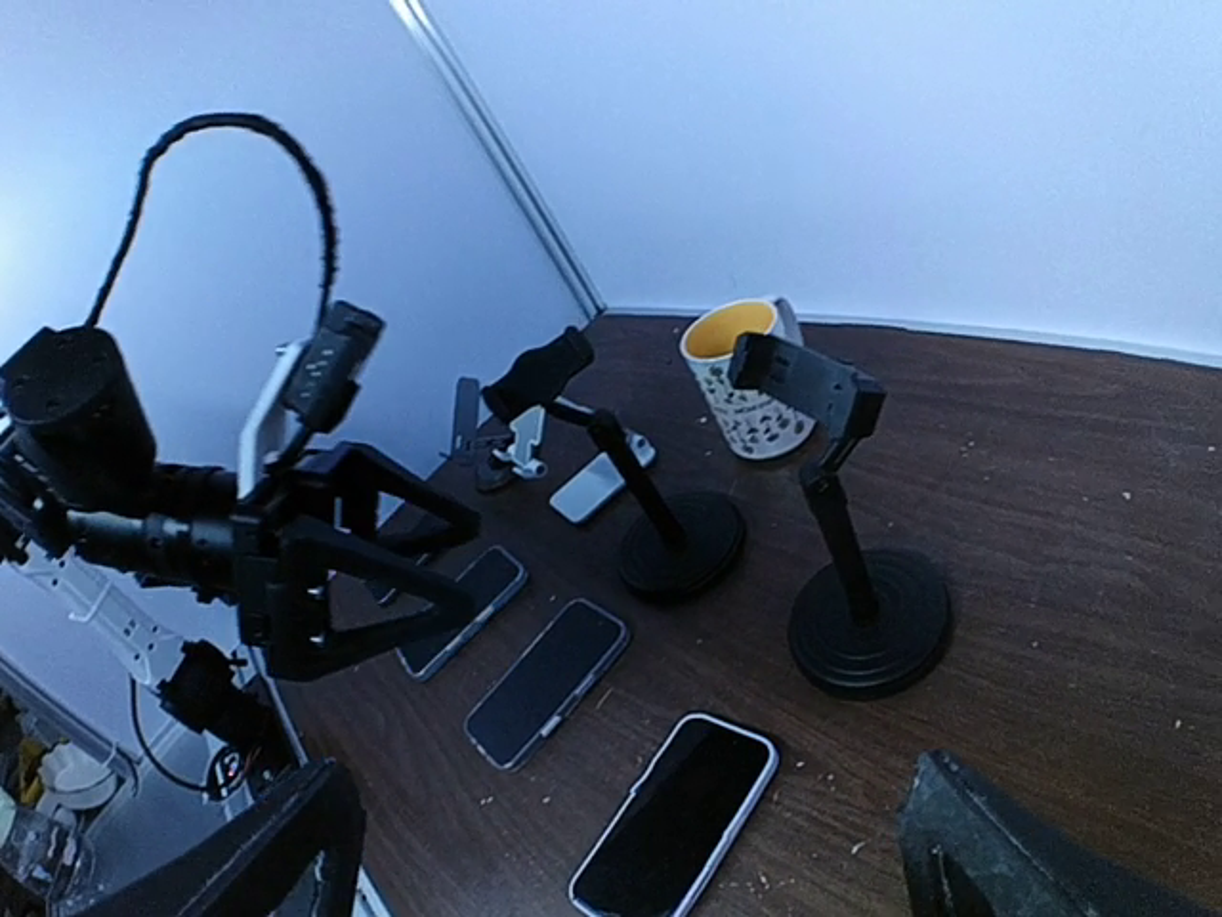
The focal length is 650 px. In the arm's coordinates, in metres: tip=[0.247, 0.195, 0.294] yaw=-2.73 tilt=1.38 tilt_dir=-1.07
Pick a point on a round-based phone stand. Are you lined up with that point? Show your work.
Round-based phone stand: pixel (863, 658)
Going straight down, the gripper lands: below the picture
Offset right in the picture ≈ 0.037 m
Offset up in the picture ≈ 0.184 m
Picture right, in the arm's axes = (cos(yaw), sin(yaw)) = (cos(-2.73), sin(-2.73)) = (-0.916, -0.400)
Picture up, in the arm's axes = (-sin(yaw), cos(yaw)) = (0.400, -0.916)
Move = offset right * picture right + offset up * picture up = 0.037 * (-0.916, -0.400) + 0.184 * (0.400, -0.916) = (0.040, -0.183) m
Goal = tip + move = (0.247, 0.195) + (0.040, -0.183) = (0.287, 0.012) m
Length of the move = sqrt(0.040^2 + (-0.183)^2) = 0.187 m
Lined up (within 0.02 m)? 0.187 >= 0.02, so no
